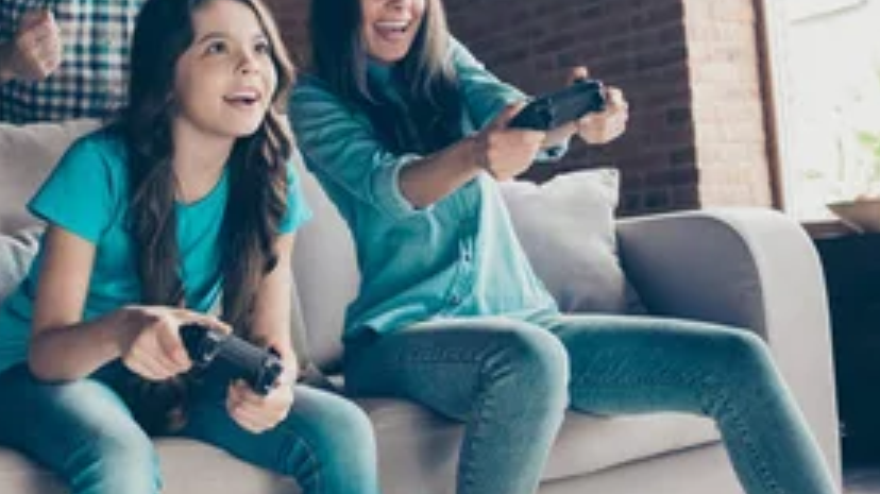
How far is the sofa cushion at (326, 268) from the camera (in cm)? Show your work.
Edges: (316, 178), (316, 368)
Real span ~ 32.7 cm
Apparent span = 368 - 178 = 190 px
Focal length ~ 1320 px
Depth = focal length * real span / apparent span = 1320 * 32.7 / 190 = 227.2 cm
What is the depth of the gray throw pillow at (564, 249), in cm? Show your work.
Edges: (560, 174), (583, 313)
Real span ~ 25.4 cm
Apparent span = sqrt((583 - 560)**2 + (313 - 174)**2) = 141 px
Depth = focal length * real span / apparent span = 1320 * 25.4 / 141 = 237.8 cm
